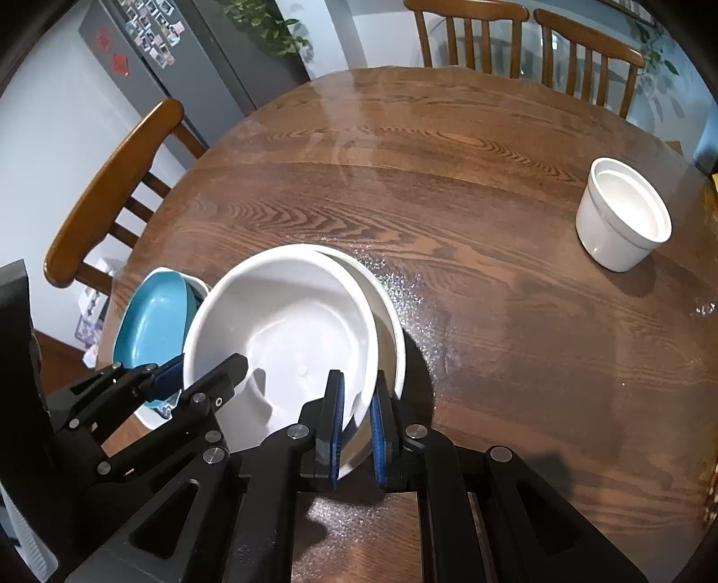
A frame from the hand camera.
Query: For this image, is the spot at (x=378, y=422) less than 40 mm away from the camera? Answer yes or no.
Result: No
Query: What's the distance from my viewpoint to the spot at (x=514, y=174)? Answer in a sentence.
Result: In camera coordinates, the spot at (x=514, y=174) has a depth of 21.8 cm.
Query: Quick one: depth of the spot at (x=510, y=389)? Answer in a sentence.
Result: From where the picture was taken, the spot at (x=510, y=389) is about 15.5 cm away.
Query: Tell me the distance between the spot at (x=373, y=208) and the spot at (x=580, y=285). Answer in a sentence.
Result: Measured in 3D, the distance from the spot at (x=373, y=208) to the spot at (x=580, y=285) is 19.1 cm.
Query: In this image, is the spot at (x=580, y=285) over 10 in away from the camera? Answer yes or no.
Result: No
